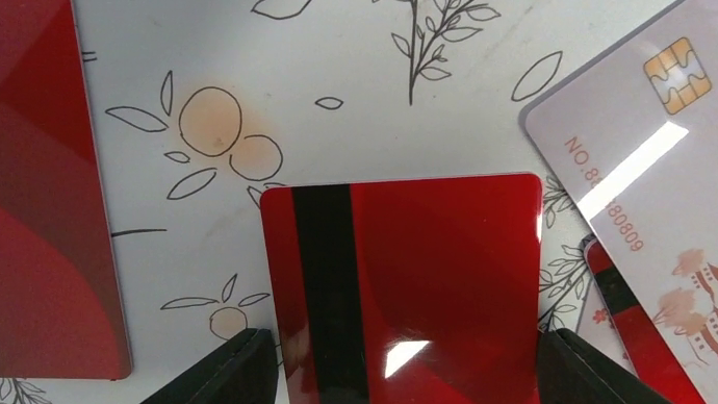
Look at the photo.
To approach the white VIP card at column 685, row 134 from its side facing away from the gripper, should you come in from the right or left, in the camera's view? right
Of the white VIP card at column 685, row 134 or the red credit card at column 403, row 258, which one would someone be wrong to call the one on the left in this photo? the white VIP card
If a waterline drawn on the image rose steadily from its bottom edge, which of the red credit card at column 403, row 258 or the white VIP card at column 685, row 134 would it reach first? the red credit card
